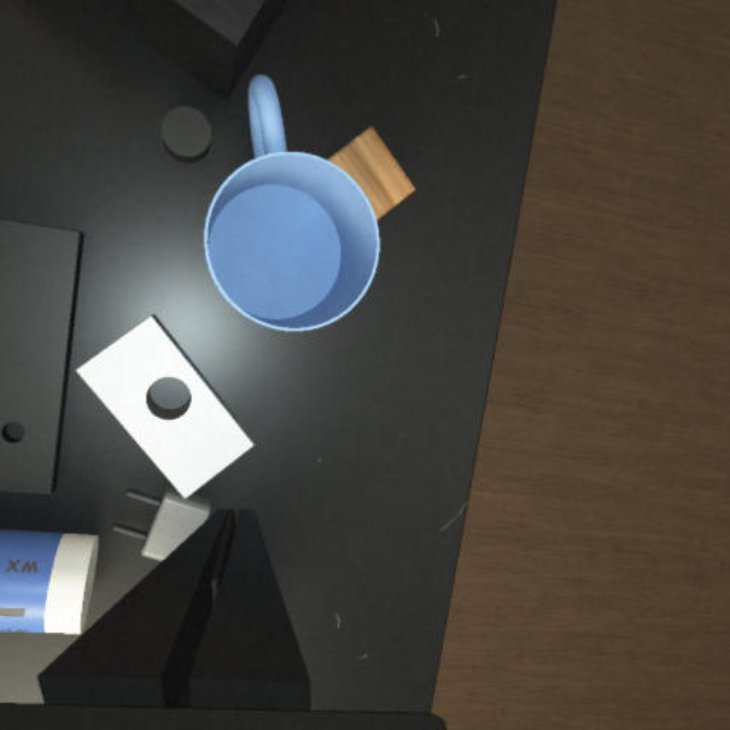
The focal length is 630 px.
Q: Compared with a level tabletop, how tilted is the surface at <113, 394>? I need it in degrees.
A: 0 deg
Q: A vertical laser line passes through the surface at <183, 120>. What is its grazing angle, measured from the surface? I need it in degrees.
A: 90 deg
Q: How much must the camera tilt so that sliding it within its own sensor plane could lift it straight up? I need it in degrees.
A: 73 deg
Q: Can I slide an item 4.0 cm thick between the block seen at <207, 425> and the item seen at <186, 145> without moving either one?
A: yes
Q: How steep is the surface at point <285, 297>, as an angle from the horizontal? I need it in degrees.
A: 0 deg
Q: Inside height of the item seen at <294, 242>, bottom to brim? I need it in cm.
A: 6.1 cm
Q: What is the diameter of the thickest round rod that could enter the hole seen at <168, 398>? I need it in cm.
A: 2.1 cm
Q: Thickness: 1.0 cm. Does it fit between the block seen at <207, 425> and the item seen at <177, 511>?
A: no
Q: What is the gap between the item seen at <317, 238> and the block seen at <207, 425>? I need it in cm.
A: 3.2 cm
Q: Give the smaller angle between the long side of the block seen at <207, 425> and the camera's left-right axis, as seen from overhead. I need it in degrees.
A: 54 deg
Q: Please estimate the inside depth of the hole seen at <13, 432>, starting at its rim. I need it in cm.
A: 0.9 cm
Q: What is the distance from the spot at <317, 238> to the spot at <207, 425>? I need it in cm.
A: 11.5 cm
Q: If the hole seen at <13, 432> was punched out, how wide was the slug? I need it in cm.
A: 1.0 cm
